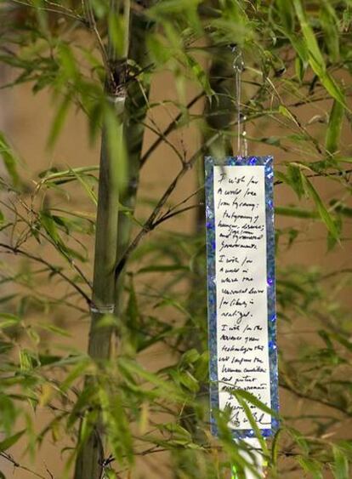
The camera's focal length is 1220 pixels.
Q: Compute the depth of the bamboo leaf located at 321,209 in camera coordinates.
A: Along the camera's viewing axis, the bamboo leaf located at 321,209 is 1098 mm out.
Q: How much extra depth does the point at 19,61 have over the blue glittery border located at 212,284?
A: Behind the blue glittery border located at 212,284, at a greater camera distance, sits the point at 19,61, by 203 mm.
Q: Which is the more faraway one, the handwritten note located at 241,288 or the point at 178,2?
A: Of the pair the handwritten note located at 241,288 and the point at 178,2, the one farther out is the handwritten note located at 241,288.
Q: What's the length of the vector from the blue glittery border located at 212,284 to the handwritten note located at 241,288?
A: The blue glittery border located at 212,284 and the handwritten note located at 241,288 are 27 mm apart.
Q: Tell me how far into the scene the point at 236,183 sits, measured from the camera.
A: Seen from the camera, the point at 236,183 lies at a depth of 1096 mm.
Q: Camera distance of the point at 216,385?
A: From the lens, the point at 216,385 is about 1101 mm away.
